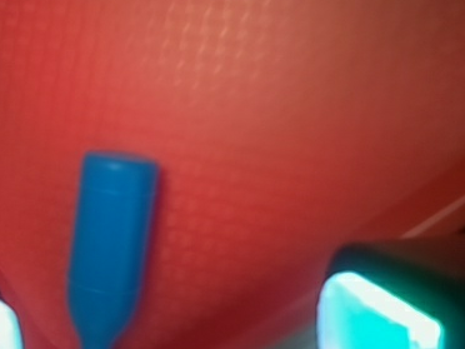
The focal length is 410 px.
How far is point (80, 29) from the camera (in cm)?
19.0
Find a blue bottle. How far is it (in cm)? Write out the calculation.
Position in the image: (118, 182)
Edge pixels: (69, 272), (140, 282)
Size in the image = √((140 - 69)² + (282 - 272)²) = 72 px
Physical size ≈ 3.0 cm
Depth = focal length × physical size / size in the image = 410 × 3.0 / 72 = 17.1 cm
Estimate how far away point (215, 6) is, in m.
0.179
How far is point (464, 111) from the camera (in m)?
0.166
